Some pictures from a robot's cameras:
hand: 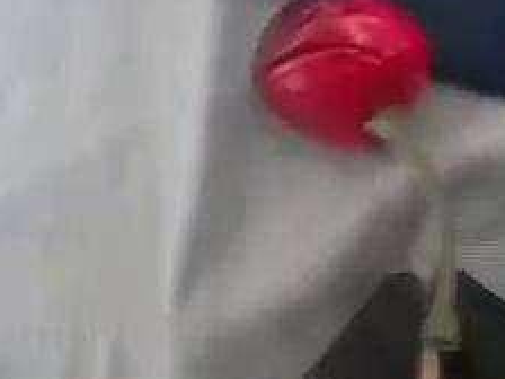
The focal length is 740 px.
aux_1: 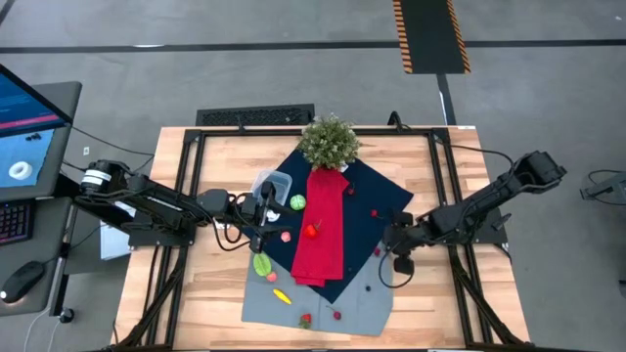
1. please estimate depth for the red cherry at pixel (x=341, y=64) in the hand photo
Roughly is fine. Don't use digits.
four inches
